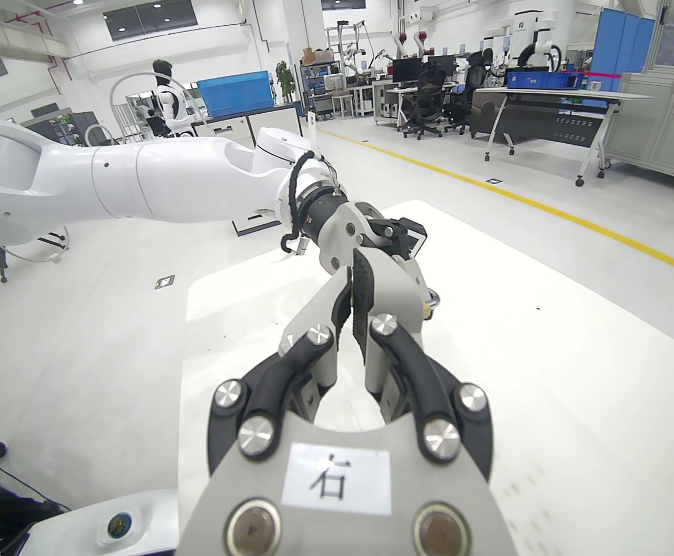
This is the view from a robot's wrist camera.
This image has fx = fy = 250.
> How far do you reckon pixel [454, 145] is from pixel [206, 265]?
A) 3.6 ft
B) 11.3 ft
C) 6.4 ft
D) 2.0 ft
B
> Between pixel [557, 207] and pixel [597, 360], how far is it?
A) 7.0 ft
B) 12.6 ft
A
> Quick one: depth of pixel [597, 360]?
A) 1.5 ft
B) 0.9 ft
B
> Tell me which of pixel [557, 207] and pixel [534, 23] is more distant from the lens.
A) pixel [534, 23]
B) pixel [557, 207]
A
